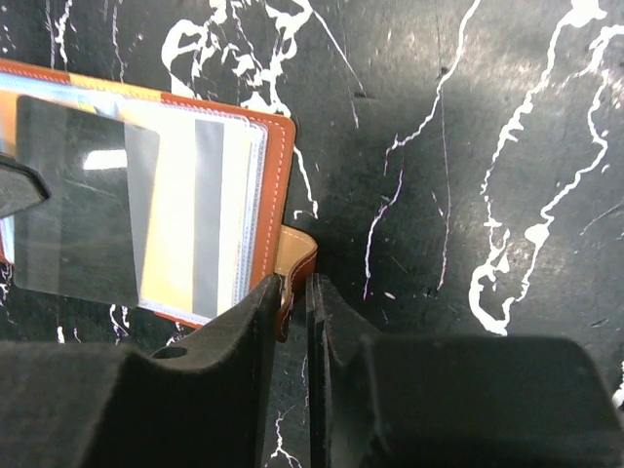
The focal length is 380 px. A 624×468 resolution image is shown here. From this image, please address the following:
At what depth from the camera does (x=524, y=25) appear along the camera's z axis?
0.379 feet

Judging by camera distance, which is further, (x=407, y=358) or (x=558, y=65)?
(x=558, y=65)

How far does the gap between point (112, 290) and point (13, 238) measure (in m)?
0.062

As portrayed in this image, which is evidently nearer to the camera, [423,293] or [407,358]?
[407,358]

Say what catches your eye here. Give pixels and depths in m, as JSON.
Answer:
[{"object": "card", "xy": [195, 214], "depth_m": 0.163}]

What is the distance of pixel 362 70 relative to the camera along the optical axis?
0.132m

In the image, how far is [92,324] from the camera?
0.691 feet

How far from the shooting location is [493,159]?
0.129 metres

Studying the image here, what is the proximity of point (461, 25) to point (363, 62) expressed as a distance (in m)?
0.033

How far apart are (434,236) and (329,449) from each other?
0.298 feet

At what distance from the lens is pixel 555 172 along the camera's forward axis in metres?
0.125

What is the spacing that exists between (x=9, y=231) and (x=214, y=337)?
18.3 centimetres

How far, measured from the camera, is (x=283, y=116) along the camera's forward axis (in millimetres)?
144

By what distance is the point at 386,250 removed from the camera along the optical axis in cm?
14.9

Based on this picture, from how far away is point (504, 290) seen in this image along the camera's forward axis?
0.141 meters

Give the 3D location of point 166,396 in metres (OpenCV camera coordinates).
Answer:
(-0.015, 0.017, 0.040)

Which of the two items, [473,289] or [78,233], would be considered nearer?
[473,289]

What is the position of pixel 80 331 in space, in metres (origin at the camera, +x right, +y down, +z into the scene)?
(-0.132, 0.053, 0.215)
